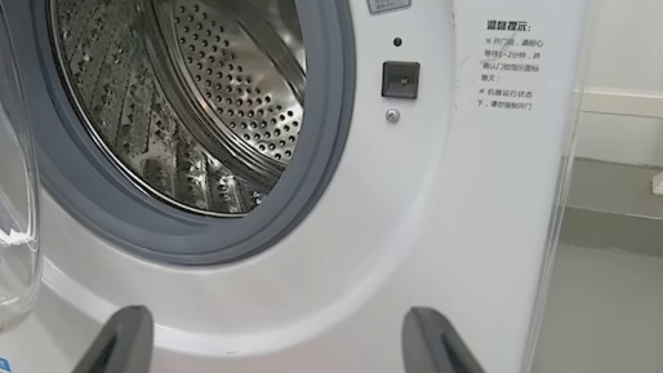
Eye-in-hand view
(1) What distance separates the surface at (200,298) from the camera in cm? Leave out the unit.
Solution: 55.3
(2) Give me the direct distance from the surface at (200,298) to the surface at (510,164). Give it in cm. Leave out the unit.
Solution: 29.6
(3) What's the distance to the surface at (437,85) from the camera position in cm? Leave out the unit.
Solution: 41.2
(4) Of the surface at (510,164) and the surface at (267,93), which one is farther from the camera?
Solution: surface at (267,93)
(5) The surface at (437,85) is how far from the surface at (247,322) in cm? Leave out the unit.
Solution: 26.0
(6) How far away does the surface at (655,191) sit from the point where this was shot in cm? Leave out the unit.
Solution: 127.4
